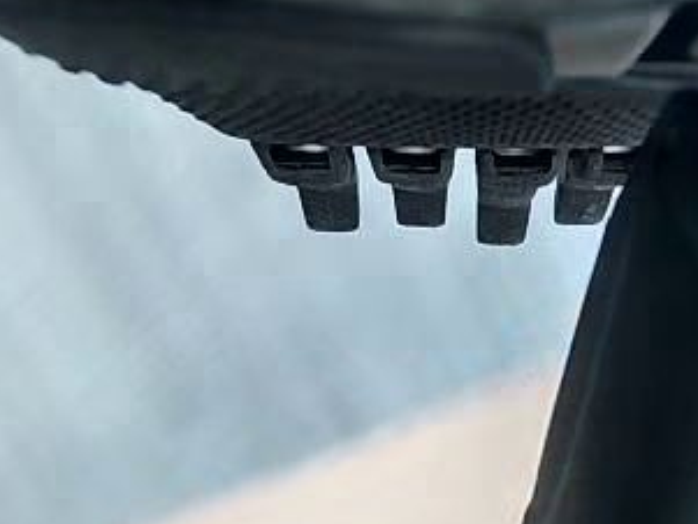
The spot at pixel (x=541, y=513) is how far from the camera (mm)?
60
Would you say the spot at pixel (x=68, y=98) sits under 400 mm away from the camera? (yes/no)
No.
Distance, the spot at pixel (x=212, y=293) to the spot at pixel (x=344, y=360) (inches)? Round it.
7
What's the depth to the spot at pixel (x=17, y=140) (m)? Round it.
0.72
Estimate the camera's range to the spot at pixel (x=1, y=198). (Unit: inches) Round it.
27
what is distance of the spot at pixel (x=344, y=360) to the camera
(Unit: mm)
833
